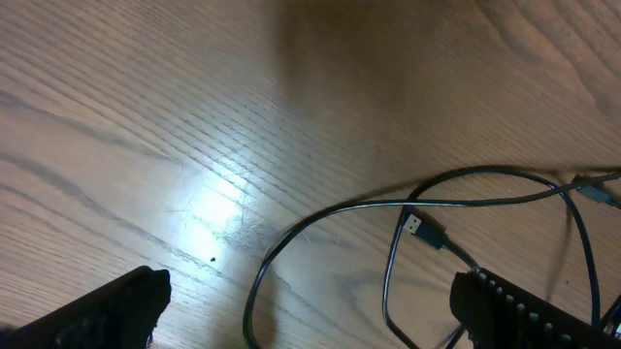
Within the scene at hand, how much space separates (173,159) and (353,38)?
152 mm

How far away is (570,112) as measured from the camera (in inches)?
9.11

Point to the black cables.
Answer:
(408, 205)

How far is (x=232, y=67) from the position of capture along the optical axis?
211mm

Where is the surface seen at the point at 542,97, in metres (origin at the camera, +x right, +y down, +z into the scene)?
(0.167, -0.056, 0.227)

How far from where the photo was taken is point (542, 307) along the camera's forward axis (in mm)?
68

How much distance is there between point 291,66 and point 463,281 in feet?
0.551

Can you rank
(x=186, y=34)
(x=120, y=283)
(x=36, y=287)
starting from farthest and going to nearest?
(x=36, y=287), (x=186, y=34), (x=120, y=283)

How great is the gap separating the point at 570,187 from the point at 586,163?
0.073 ft

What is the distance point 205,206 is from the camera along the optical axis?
0.240 meters

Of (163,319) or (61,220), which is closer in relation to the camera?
(61,220)

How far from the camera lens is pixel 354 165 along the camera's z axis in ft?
0.772

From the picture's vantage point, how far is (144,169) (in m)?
0.229

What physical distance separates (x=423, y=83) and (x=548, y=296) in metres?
0.228

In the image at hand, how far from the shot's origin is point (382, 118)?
22.6 cm

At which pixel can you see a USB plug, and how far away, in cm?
[424,231], 24.8 cm

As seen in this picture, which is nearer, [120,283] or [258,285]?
[120,283]

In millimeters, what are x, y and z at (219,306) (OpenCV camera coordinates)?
(-79, 112, 267)

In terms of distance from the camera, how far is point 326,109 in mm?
222
